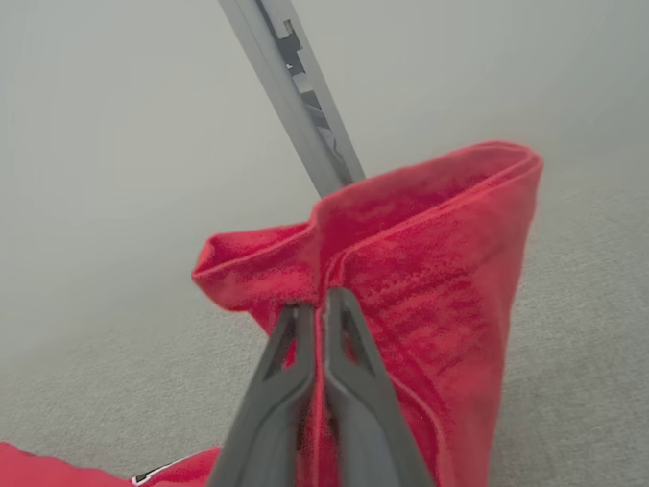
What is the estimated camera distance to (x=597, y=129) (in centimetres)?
58.8

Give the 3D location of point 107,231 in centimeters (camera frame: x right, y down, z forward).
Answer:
(-33.8, -1.9, 73.4)

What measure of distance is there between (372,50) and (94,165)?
0.418 m

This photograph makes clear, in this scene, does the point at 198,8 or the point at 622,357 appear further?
the point at 198,8

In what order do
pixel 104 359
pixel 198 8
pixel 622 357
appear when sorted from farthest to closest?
pixel 198 8
pixel 104 359
pixel 622 357

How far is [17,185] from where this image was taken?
696 mm

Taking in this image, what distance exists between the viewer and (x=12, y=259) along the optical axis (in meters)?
0.784

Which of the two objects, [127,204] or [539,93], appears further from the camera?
[127,204]

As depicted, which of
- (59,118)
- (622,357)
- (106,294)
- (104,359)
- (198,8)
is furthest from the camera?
(106,294)

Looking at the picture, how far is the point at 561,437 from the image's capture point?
19.7 centimetres

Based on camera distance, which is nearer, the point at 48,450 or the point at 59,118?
the point at 48,450

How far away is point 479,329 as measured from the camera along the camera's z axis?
0.414ft

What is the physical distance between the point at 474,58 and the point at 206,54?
0.318 m

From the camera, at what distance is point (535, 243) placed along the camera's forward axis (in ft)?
0.995

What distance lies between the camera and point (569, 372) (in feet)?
0.717

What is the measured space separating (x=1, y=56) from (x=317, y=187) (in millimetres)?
443

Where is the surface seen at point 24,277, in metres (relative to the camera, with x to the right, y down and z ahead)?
(-0.516, 0.058, 0.806)

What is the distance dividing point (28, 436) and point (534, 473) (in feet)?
1.160

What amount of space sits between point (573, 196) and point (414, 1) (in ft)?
1.017

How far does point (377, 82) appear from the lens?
1.893 feet

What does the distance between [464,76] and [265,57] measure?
0.784 ft

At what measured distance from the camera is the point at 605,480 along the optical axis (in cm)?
17.8

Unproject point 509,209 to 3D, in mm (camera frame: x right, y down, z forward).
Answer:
(48, -9, 127)
